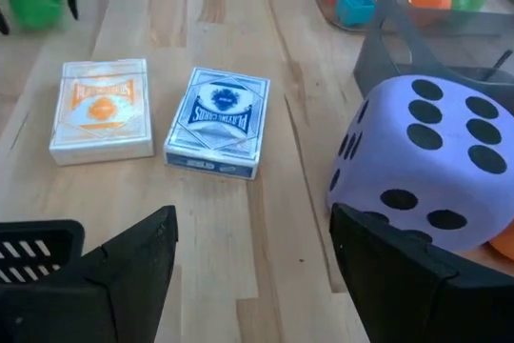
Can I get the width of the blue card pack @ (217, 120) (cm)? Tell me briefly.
Somewhere near 6.5 centimeters.

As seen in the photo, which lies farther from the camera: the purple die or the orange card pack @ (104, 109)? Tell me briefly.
Looks like the orange card pack.

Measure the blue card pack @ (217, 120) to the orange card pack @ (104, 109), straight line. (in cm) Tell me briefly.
My estimate is 8.3 centimeters.

